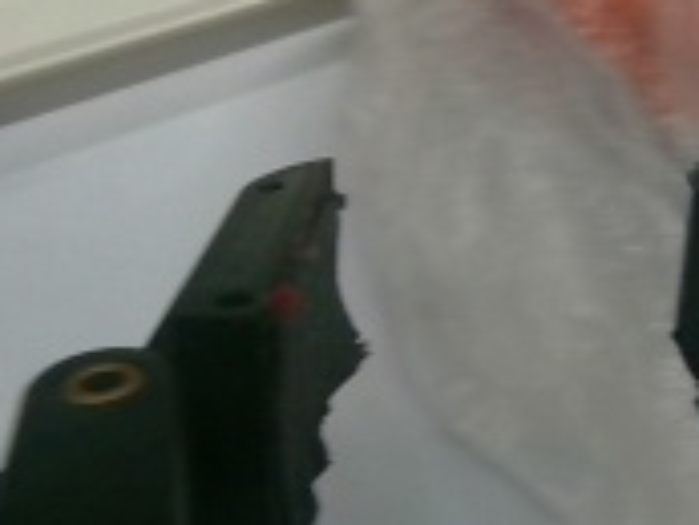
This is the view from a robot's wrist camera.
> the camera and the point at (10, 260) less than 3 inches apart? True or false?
false
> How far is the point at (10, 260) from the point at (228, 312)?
roughly 5 inches
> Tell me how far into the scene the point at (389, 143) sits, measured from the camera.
roughly 9 inches
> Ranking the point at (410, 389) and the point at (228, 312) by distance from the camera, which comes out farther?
the point at (410, 389)
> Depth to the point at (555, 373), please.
roughly 7 inches
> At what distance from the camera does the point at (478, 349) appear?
roughly 7 inches
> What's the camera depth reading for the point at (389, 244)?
roughly 8 inches
